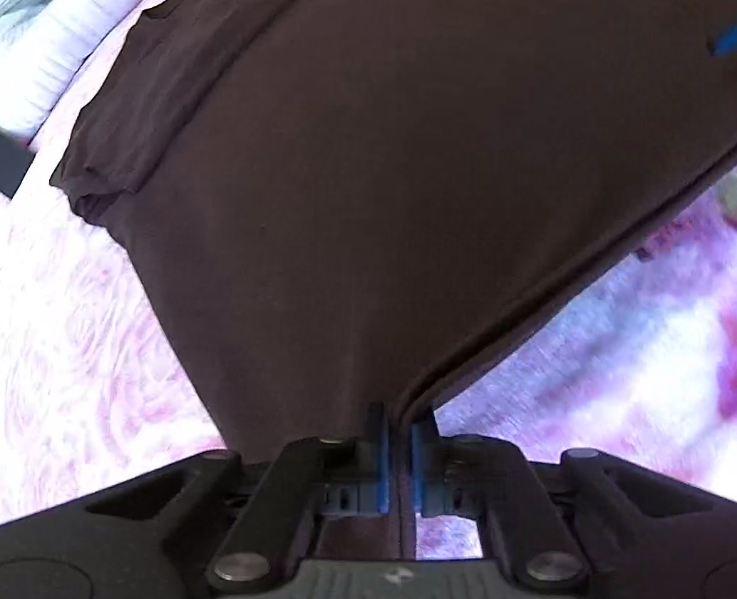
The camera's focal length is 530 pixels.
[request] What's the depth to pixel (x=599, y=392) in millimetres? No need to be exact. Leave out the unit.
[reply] 167
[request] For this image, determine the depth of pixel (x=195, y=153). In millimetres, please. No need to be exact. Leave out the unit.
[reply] 341
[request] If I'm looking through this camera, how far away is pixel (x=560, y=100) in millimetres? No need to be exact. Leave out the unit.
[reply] 222
